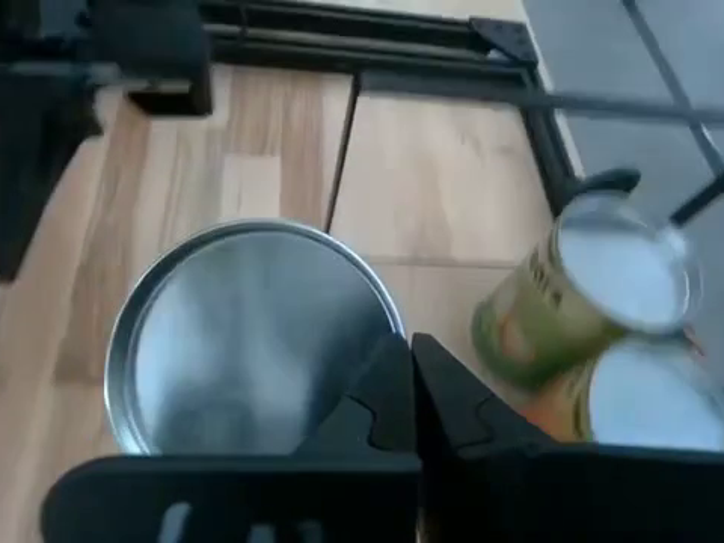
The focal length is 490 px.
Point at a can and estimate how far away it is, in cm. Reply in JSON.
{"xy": [605, 284], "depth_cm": 20.6}
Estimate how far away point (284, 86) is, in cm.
43.0
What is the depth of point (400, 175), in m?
0.40
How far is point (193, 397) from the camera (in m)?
0.13
